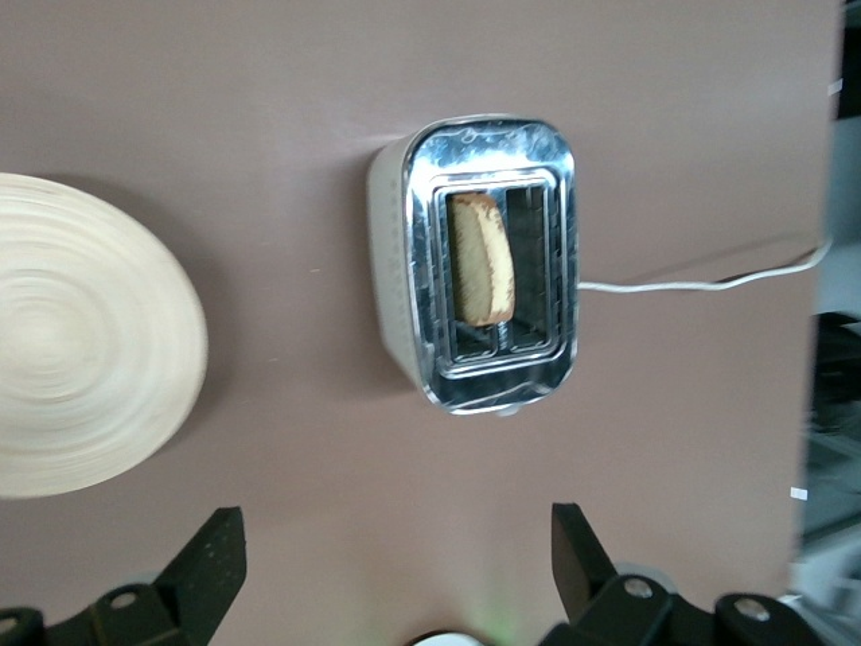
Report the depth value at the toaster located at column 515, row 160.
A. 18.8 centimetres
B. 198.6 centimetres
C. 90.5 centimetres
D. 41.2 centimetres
D
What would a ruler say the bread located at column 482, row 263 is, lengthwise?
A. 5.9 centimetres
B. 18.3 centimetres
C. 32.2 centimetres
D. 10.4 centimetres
D
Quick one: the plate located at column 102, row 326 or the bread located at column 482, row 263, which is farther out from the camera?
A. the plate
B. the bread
A
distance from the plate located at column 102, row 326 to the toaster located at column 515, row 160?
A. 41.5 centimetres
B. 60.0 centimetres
A
